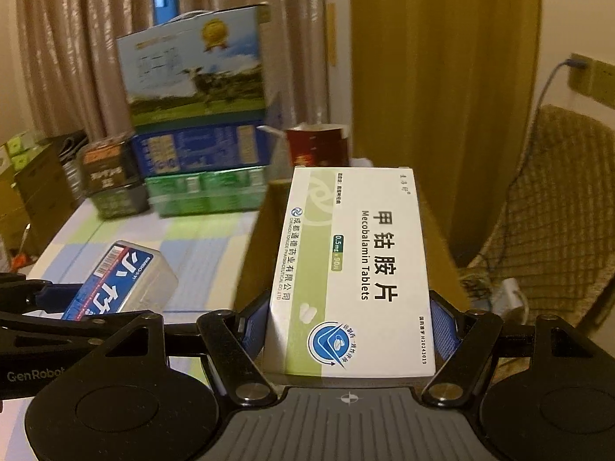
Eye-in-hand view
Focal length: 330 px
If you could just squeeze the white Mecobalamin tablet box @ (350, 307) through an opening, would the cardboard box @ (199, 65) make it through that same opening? No.
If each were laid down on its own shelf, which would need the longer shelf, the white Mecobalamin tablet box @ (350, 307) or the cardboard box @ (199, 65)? The cardboard box.
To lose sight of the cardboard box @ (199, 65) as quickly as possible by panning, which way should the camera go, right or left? Right.
